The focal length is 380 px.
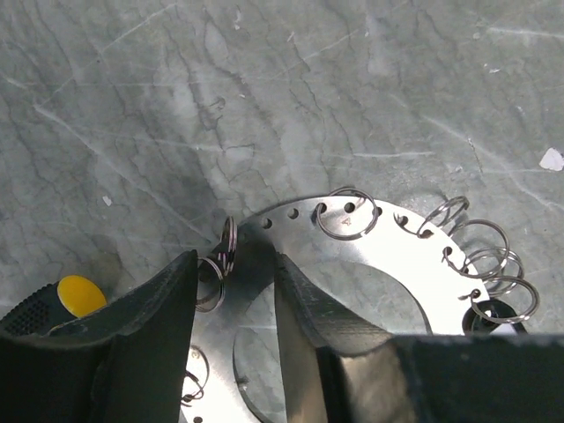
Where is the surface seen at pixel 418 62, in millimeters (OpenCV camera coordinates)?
(53, -58, 153)

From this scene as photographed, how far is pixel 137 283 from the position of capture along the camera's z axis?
156 millimetres

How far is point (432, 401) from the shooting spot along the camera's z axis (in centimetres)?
3.2

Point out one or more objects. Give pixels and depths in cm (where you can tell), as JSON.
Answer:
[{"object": "keyring", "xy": [353, 236]}, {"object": "split ring", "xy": [211, 280]}, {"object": "white scrap", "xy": [552, 159], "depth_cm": 16.2}]

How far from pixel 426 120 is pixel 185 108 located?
0.315 ft

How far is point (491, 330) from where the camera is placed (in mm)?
165

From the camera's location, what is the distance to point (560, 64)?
6.19 inches

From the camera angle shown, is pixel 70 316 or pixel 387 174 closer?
pixel 70 316

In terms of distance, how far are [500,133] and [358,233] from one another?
0.069 meters

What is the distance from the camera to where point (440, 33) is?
152 mm

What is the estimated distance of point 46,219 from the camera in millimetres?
150

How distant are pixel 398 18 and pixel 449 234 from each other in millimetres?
88

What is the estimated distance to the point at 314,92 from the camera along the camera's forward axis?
0.151 metres

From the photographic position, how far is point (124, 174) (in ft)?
0.492

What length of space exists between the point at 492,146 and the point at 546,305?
7.3 cm

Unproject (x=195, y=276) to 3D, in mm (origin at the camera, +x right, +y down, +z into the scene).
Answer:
(-33, 24, 140)
